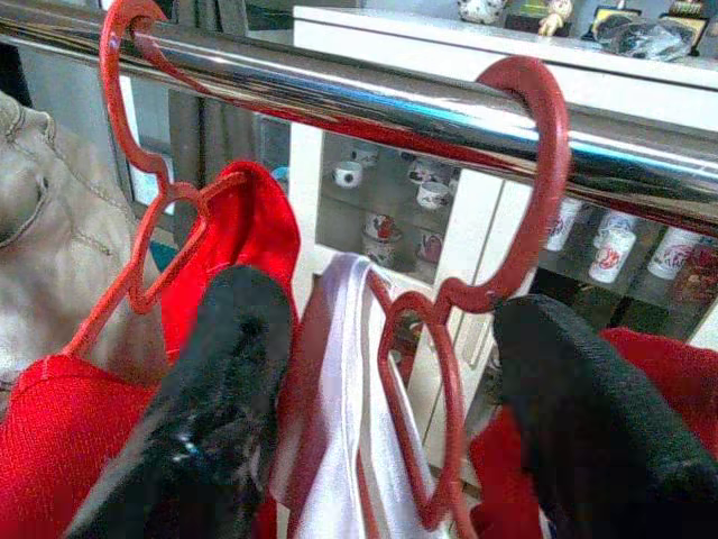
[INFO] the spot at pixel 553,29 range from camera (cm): 75
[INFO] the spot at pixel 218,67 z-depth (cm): 14
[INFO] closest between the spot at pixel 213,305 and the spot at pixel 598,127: spot at pixel 213,305
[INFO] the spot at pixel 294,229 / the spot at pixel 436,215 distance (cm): 58
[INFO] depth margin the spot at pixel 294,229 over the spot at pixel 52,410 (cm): 17
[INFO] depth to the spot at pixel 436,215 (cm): 82
